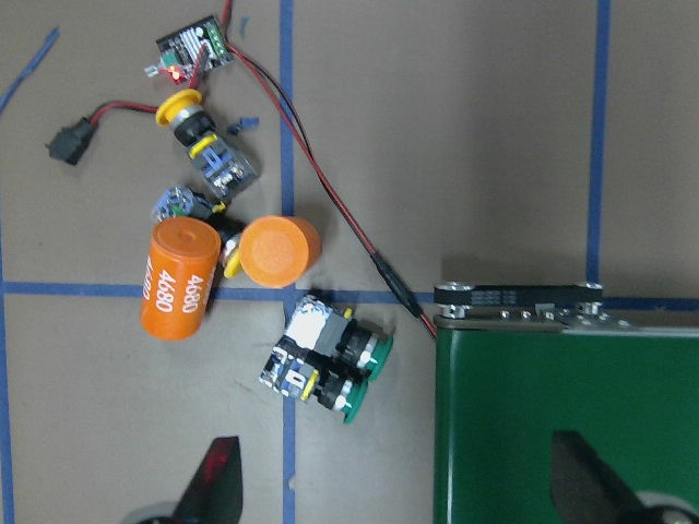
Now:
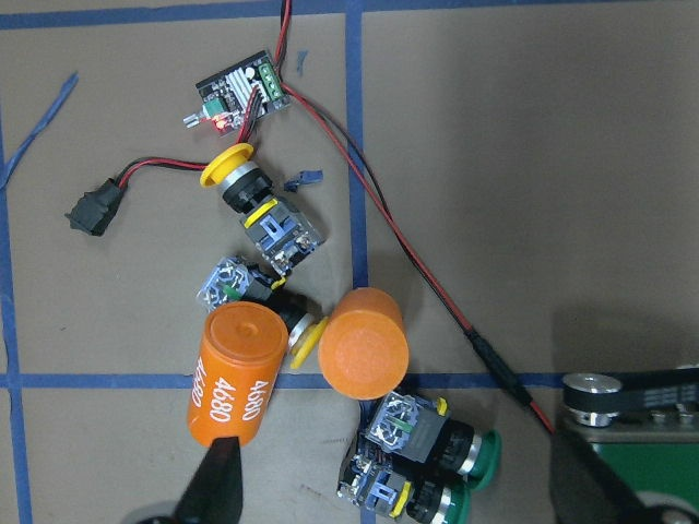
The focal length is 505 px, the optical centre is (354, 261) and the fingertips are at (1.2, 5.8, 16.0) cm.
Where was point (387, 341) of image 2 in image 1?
[292, 241]
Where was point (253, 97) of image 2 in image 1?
[202, 52]
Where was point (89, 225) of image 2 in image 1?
[65, 154]
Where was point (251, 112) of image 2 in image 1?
[200, 65]
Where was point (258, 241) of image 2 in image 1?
[200, 170]
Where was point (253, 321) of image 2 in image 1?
[193, 231]
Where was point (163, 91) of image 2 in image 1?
[129, 45]
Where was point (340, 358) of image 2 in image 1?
[255, 254]
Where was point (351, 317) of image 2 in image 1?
[265, 223]
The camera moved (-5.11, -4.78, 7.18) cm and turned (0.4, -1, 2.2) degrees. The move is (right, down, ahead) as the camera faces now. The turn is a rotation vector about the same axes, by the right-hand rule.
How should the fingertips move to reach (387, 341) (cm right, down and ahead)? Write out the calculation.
Same point in image 1: (292, 241)
Lens distortion: small
With the camera's turn undone = (292, 241) rotated by (-0.4, 1, -2.2) degrees = (300, 247)
Shift in y = 247 - 341 = -94 px
Pixels from centre = 247 - 261 = -14 px
Depth = (focal length * move down - pixels from centre * move ahead) / shift = (505 * (-4.78) - (-14) * 7.18) / (-94) = (-2413.9 - (-100.52)) / (-94) = -2313.38 / (-94) = 24.6 cm
Right of the camera = (x - centre x) * depth / focal length = (387 - 354) * 24.6 / 505 = 1.6 cm
Down from the camera = (y - centre y) * depth / focal length = (341 - 261) * 24.6 / 505 = 3.9 cm
From the fingertips = (right, down, depth) - fingertips = (1.6, 3.9, 24.6) - (1.2, 5.8, 16.0) = (0.4, -1.9, 8.6) cm
Is that point where the fingertips would close? no
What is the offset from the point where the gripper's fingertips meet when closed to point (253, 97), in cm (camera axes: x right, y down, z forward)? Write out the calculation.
Same point in image 1: (202, 52)
Lens distortion: small
With the camera's turn undone = (202, 52) rotated by (-0.4, 1, -2.2) degrees = (204, 63)
Shift in x = 204 - 253 = -49 px
Pixels from centre = 204 - 354 = -150 px
Depth = (focal length * move right - pixels from centre * move ahead) / shift = (505 * (-5.11) - (-150) * 7.18) / (-49) = (-2580.55 - (-1077)) / (-49) = -1503.55 / (-49) = 30.7 cm
Right of the camera = (x - centre x) * depth / focal length = (253 - 354) * 30.7 / 505 = -6.1 cm
Down from the camera = (y - centre y) * depth / focal length = (97 - 261) * 30.7 / 505 = -10.0 cm
From the fingertips = (right, down, depth) - fingertips = (-6.1, -10.0, 30.7) - (1.2, 5.8, 16.0) = (-7.3, -15.8, 14.7) cm
Is that point where the fingertips would close? no
